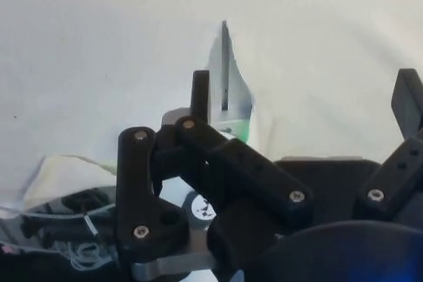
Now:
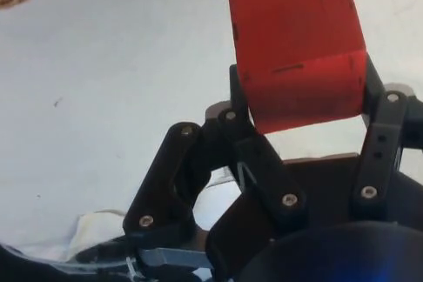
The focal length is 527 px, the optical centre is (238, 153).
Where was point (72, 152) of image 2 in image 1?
[66, 60]
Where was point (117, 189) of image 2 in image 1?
[93, 125]
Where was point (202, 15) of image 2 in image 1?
out of view
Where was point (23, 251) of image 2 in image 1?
out of view
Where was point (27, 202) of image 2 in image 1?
[1, 123]
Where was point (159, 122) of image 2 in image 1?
[155, 38]
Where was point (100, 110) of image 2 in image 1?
[107, 7]
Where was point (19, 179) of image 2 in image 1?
[5, 86]
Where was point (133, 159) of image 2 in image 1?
[119, 85]
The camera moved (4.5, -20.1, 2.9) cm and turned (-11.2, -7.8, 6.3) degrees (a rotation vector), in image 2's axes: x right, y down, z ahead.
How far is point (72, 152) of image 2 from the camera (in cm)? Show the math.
In image 1: (66, 60)
Lens distortion: small
Corrected for the turn = (66, 60) rotated by (11.2, 7.8, -6.3) degrees = (121, -29)
Disparity in y = -29 − 152 = -181 px
Pixels from centre = -29 − 153 = -182 px
Depth = (focal length × move down − pixels from centre × move ahead) / disparity = (527 × (-20.1) − (-182) × 2.9) / (-181) = (-10592.7 − (-527.8)) / (-181) = -10064.9 / (-181) = 55.6 cm
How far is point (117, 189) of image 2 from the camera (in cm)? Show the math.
In image 1: (93, 125)
Lens distortion: small
Corrected for the turn = (93, 125) rotated by (11.2, 7.8, -6.3) degrees = (157, 34)
Disparity in y = 34 − 189 = -155 px
Pixels from centre = 34 − 153 = -119 px
Depth = (focal length × move down − pixels from centre × move ahead) / disparity = (527 × (-20.1) − (-119) × 2.9) / (-155) = (-10592.7 − (-345.1)) / (-155) = -10247.6 / (-155) = 66.1 cm
